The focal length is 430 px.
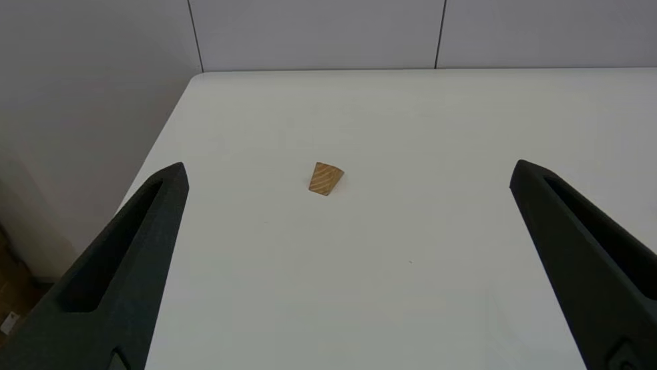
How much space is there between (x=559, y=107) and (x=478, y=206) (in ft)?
0.90

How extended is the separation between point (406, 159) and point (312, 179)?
0.13 metres

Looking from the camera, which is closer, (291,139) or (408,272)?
(408,272)

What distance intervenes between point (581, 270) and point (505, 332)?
29.7 cm

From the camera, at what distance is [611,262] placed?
8.4 cm

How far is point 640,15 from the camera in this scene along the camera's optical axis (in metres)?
0.68

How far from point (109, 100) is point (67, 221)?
1.242ft

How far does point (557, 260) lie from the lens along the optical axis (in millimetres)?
101

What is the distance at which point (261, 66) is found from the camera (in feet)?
2.42

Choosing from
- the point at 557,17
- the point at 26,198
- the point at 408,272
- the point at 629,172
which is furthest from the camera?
the point at 26,198

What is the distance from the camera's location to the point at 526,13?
67.9 centimetres

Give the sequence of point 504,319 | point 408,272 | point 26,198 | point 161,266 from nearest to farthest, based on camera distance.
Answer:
1. point 161,266
2. point 504,319
3. point 408,272
4. point 26,198

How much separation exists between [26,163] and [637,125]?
109.3 centimetres

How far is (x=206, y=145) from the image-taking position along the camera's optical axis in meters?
0.57

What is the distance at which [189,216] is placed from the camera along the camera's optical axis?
18.34 inches

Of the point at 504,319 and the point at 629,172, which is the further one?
the point at 629,172

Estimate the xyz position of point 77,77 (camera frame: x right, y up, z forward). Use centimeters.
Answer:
(-44.1, 19.0, 75.2)

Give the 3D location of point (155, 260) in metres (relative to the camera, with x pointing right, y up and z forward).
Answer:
(-0.038, -0.017, 0.093)

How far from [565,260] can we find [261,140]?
505mm

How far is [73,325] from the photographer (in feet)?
0.23

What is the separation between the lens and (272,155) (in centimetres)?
55.1

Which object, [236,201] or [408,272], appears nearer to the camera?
[408,272]

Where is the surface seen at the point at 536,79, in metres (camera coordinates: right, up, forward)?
(0.338, 0.171, 0.705)
